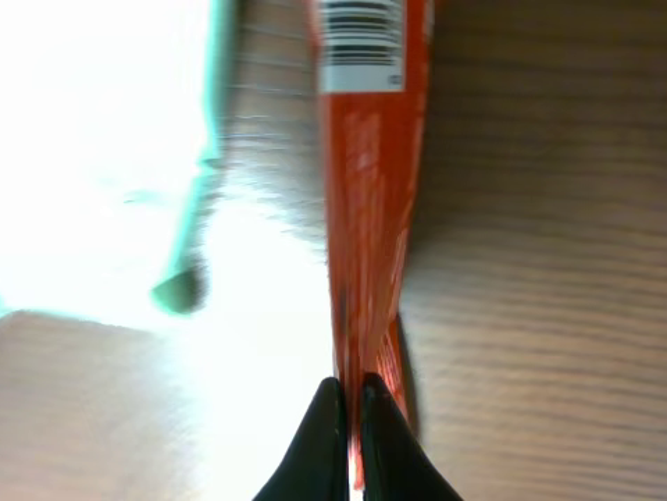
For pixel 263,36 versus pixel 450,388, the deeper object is pixel 450,388.
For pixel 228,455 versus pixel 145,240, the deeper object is pixel 228,455.
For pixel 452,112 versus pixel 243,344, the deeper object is pixel 243,344.
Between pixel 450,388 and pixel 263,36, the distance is 3.9 in.
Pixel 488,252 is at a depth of 4.2 in.
